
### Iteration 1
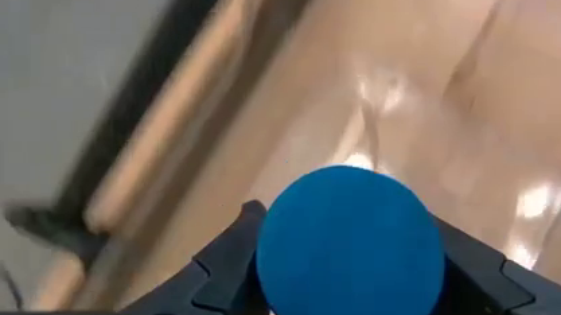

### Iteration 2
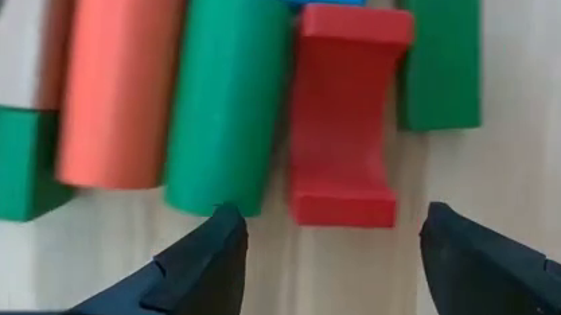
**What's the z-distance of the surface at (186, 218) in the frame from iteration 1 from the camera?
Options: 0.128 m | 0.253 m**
0.253 m

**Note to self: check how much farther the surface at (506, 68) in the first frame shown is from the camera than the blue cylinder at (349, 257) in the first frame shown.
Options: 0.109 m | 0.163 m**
0.163 m

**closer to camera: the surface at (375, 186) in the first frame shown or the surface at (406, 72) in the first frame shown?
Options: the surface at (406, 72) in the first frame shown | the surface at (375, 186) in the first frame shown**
the surface at (375, 186) in the first frame shown

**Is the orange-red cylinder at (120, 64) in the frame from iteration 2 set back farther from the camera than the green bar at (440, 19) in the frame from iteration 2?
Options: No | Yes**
No

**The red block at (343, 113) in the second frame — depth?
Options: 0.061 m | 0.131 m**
0.131 m

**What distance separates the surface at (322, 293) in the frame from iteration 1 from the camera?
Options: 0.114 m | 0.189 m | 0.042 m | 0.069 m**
0.069 m

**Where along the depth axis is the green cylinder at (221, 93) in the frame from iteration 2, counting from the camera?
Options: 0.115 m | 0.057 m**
0.115 m

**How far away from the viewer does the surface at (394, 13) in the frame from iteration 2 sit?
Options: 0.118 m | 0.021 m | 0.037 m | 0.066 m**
0.118 m

